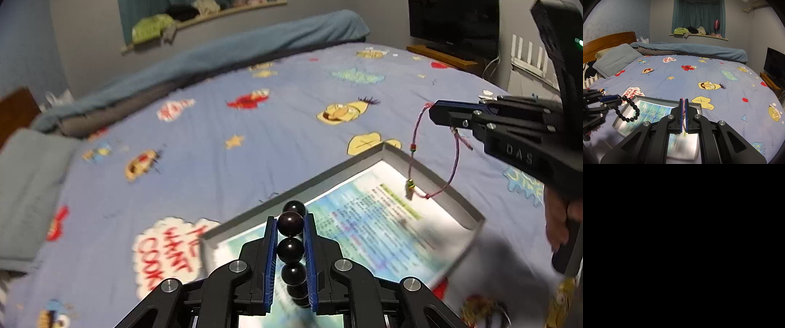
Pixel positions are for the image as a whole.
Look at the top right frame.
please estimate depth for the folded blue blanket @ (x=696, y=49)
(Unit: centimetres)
94.0 cm

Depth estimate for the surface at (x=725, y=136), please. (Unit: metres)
0.047 m

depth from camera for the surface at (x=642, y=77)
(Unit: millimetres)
513 mm

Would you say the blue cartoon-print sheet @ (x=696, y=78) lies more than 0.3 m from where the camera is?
Yes

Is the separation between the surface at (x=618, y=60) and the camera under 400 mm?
No

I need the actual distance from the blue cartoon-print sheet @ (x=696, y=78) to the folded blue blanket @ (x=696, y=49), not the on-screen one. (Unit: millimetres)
613 mm

